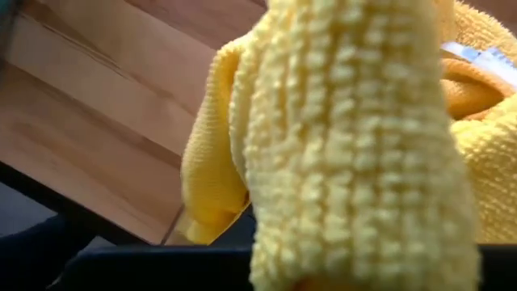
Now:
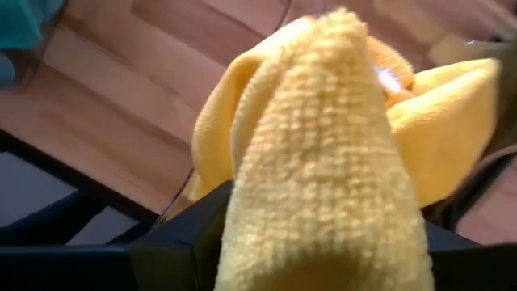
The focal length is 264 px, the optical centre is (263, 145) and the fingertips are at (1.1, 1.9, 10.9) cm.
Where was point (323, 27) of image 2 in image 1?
out of view
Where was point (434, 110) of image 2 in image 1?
out of view
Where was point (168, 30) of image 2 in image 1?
[155, 12]
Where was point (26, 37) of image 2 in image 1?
out of view
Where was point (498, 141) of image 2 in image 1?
out of view
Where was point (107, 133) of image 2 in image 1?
[90, 148]
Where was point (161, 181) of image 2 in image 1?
[154, 205]
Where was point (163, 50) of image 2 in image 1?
[151, 39]
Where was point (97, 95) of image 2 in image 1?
[75, 101]
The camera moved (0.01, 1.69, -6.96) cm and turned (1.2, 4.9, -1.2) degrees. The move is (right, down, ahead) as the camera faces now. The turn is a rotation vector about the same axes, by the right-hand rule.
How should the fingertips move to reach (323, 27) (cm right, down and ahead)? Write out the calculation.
Match in image 1: out of view, so can't triangulate
Depth ~ 6.7 cm
Right of the camera = (x - centre x) * depth / focal length = (323 - 263) * 6.7 / 264 = 1.5 cm
Down from the camera = (y - centre y) * depth / focal length = (27 - 145) * 6.7 / 264 = -3.0 cm
Offset = (right, down, depth) - fingertips = (1.5, -3.0, 6.7) - (1.1, 1.9, 10.9) = (0.4, -4.9, -4.2) cm
Between the fingers? no
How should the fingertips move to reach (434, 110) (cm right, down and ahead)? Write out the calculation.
Match in image 1: out of view, so can't triangulate
Depth ~ 13.6 cm
Right of the camera = (x - centre x) * depth / focal length = (434 - 263) * 13.6 / 264 = 8.8 cm
Down from the camera = (y - centre y) * depth / focal length = (110 - 145) * 13.6 / 264 = -1.8 cm
Offset = (right, down, depth) - fingertips = (8.8, -1.8, 13.6) - (1.1, 1.9, 10.9) = (7.7, -3.7, 2.7) cm
Between the fingers? no
